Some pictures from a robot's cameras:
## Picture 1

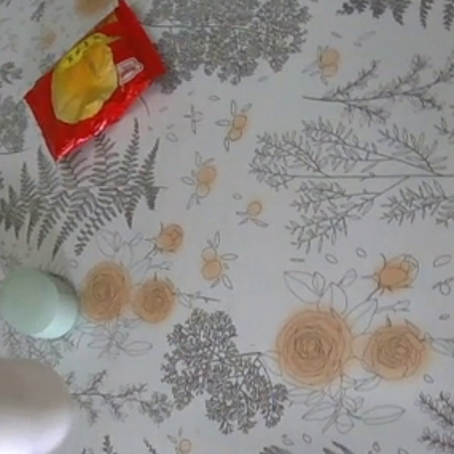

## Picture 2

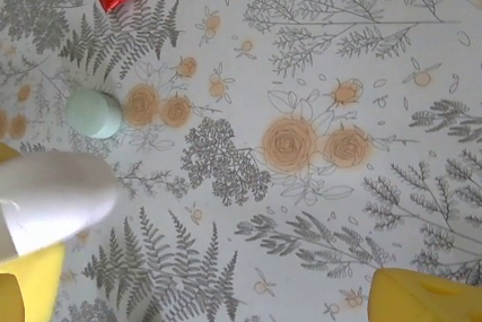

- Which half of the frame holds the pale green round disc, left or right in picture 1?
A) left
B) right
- A
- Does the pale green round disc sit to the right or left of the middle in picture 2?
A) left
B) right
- A
